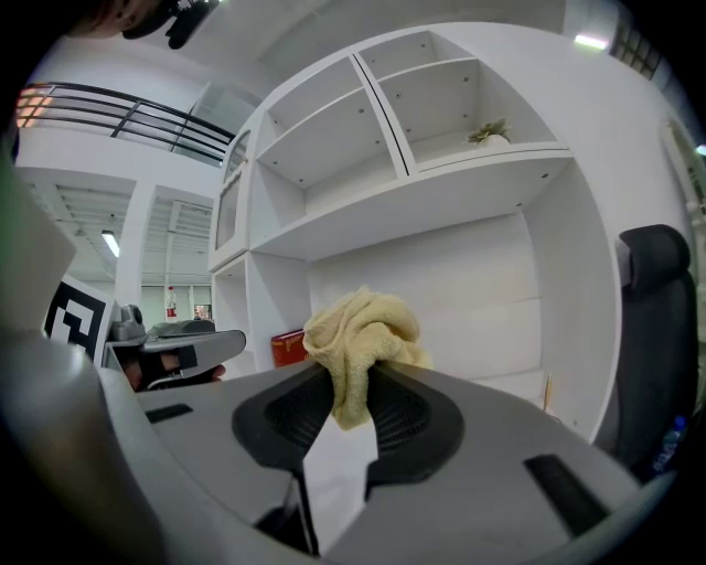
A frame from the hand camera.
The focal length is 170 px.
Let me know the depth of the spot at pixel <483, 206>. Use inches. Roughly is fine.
12 in
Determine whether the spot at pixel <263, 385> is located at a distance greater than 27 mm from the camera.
yes
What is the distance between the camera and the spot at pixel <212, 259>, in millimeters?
487 mm
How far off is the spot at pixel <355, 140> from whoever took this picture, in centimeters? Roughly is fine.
43 cm
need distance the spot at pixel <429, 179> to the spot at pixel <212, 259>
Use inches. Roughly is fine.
27 in
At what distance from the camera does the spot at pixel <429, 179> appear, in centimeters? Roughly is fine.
21 cm
